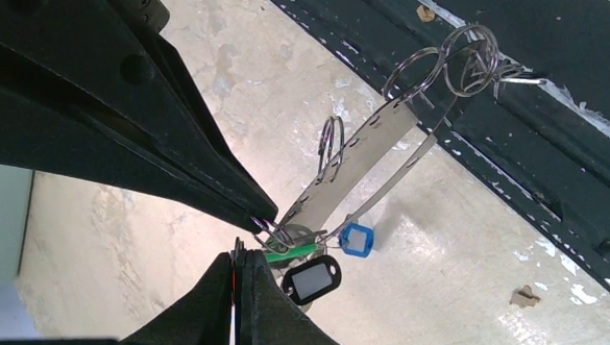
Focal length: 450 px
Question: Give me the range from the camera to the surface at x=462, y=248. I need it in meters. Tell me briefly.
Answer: 0.303 meters, roughly.

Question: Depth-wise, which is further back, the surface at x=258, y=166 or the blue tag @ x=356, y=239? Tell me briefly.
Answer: The surface at x=258, y=166, I'd say.

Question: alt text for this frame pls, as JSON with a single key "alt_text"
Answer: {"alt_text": "Black gripper fingers close to a thin metal strip with wire rings and small coloured tags, above a worn pale surface."}

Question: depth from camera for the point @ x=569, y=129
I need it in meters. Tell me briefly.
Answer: It's roughly 0.257 meters from the lens.

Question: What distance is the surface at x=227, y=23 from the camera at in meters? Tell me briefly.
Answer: Maybe 0.390 meters.

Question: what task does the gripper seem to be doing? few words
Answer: Gripping or handling a bunch of tagged rings

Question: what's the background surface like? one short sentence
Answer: It's a pale, scuffed surface with a dark, chipped strip running along one side.

